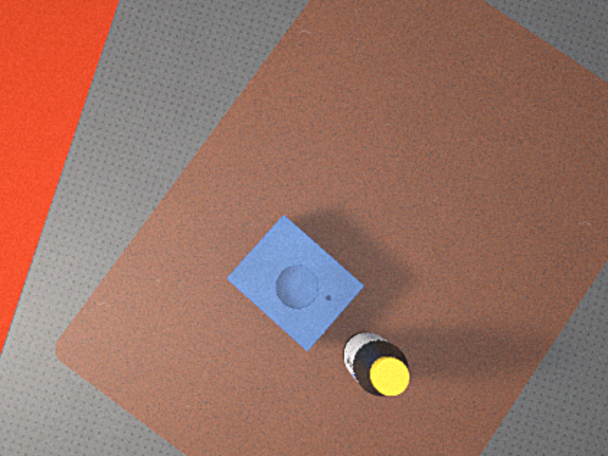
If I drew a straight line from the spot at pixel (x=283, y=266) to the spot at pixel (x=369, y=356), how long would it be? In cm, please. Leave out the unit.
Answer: 12.5
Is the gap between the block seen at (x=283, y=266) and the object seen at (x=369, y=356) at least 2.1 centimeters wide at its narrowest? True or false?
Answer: true
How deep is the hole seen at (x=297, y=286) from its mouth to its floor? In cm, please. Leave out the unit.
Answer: 1.1
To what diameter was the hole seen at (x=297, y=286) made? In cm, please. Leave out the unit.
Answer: 4.2
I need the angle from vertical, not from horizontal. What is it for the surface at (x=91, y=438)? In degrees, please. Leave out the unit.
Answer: 90
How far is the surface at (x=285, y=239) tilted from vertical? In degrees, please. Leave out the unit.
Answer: 90
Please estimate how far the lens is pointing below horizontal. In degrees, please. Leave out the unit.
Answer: 85
